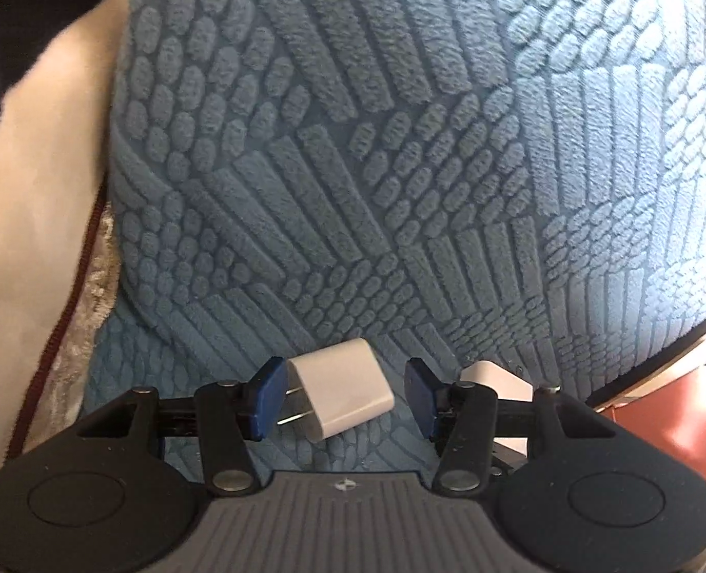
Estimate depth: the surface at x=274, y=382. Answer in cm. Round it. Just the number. 11
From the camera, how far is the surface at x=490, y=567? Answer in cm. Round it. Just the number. 4
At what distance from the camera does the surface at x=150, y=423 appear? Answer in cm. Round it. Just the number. 7
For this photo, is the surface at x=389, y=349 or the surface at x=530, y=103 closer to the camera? surface at x=530, y=103
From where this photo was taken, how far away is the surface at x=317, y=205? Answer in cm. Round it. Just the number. 14
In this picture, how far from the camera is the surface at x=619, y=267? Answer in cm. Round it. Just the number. 17
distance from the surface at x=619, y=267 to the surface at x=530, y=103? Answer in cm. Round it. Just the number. 11
